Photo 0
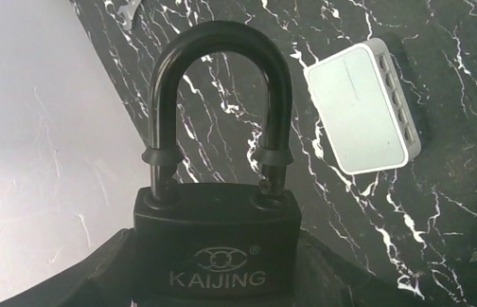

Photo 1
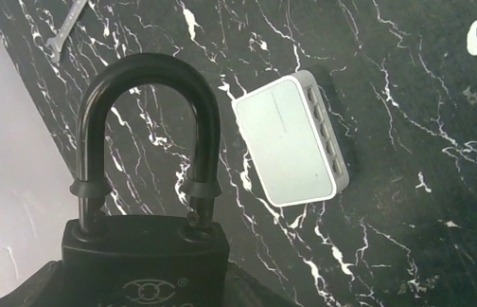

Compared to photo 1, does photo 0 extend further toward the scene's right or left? Left
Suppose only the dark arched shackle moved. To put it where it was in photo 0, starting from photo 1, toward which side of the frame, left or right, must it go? Right
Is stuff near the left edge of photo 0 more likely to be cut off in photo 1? Yes
